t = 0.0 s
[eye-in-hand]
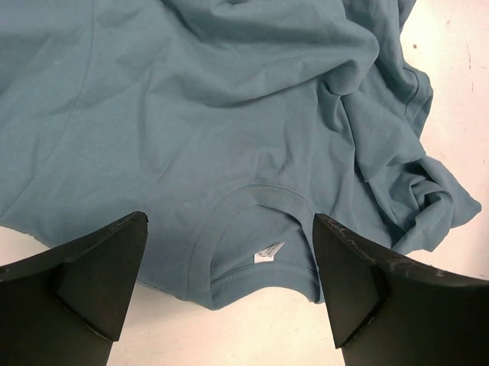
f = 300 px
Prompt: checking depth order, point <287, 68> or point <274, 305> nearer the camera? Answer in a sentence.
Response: Of point <287, 68> and point <274, 305>, the camera is closer to point <287, 68>.

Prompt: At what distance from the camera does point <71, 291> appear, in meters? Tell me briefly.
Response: Point <71, 291> has a depth from the camera of 0.085 metres.

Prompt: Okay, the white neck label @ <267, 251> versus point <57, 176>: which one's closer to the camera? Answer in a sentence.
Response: Of the white neck label @ <267, 251> and point <57, 176>, the one in front from the camera's view is point <57, 176>.

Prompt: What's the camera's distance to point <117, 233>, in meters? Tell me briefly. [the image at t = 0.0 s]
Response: From the lens, point <117, 233> is about 0.115 metres away.

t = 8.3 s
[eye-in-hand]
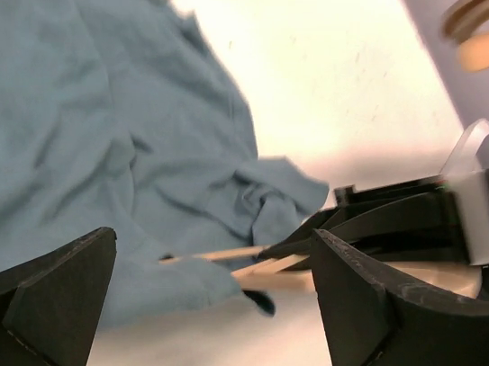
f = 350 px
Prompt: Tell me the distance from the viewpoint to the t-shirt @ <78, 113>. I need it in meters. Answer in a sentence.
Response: Seen from the camera, the t-shirt @ <78, 113> lies at a depth of 0.413 metres.

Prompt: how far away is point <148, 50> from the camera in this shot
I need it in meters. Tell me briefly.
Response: Point <148, 50> is at a depth of 0.454 metres.

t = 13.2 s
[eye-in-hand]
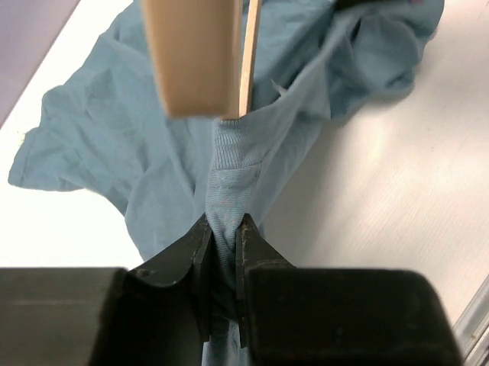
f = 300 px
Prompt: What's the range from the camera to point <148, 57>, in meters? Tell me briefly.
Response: The scene depth at point <148, 57> is 0.426 metres.

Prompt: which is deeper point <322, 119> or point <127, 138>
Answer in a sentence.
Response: Ranking point <322, 119> and point <127, 138> by depth, the farther comes out as point <127, 138>.

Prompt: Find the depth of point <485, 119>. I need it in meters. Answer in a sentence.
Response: In this image, the depth of point <485, 119> is roughly 0.342 metres.

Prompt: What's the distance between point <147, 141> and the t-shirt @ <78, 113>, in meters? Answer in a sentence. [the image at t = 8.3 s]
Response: Point <147, 141> and the t-shirt @ <78, 113> sit about 0.087 metres from each other.

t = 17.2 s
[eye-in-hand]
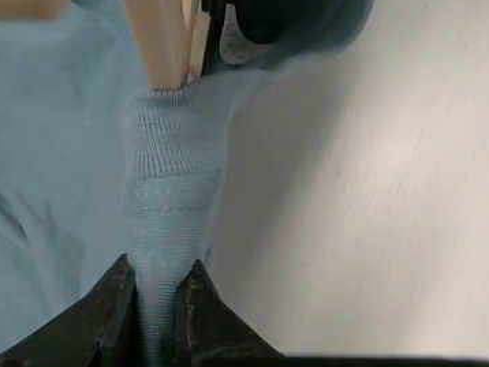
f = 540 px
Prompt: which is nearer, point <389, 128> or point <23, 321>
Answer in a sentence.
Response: Looking at point <389, 128> and point <23, 321>, the camera sits closer to point <23, 321>.

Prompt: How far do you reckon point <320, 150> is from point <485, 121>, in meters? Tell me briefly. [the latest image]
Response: The distance from point <320, 150> to point <485, 121> is 0.104 metres.

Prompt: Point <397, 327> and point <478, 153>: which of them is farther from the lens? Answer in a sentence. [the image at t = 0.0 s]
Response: Depth comparison of point <397, 327> and point <478, 153>: the farther is point <478, 153>.

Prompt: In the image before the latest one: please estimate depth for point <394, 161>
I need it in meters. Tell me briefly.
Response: The distance from the camera to point <394, 161> is 0.359 metres.

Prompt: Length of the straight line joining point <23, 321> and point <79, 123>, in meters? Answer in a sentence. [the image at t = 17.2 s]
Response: The segment joining point <23, 321> and point <79, 123> has a length of 0.123 metres.

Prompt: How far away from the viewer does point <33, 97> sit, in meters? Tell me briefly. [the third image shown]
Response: The z-distance from the camera to point <33, 97> is 0.493 metres.

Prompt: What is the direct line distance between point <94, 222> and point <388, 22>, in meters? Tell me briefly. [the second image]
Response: The 3D distance between point <94, 222> and point <388, 22> comes to 0.618 metres.

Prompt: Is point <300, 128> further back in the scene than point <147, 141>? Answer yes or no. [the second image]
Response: yes

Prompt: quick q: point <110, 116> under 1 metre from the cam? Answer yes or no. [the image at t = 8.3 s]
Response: yes

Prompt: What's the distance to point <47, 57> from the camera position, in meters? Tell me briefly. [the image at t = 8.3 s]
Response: The z-distance from the camera to point <47, 57> is 0.406 metres.

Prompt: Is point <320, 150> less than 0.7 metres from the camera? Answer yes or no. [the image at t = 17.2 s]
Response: yes

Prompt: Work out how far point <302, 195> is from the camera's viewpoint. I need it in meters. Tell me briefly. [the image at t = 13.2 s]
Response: The scene depth at point <302, 195> is 0.378 metres.

